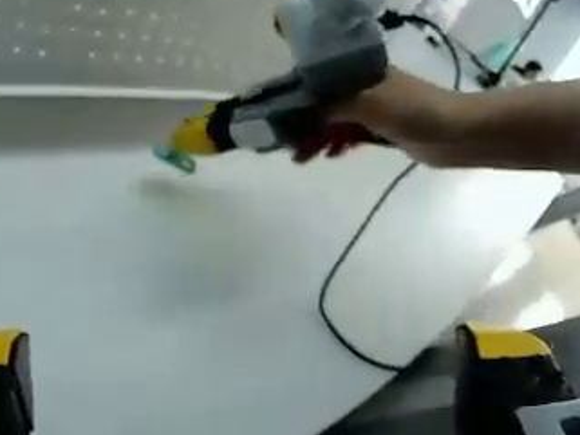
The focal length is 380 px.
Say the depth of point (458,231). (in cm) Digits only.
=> 58.2
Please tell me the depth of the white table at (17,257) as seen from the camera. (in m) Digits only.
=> 0.223
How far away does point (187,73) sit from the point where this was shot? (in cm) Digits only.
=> 40.3
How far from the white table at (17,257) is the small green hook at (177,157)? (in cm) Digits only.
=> 15.4
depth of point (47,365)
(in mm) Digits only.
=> 197
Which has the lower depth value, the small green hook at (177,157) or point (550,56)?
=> small green hook at (177,157)
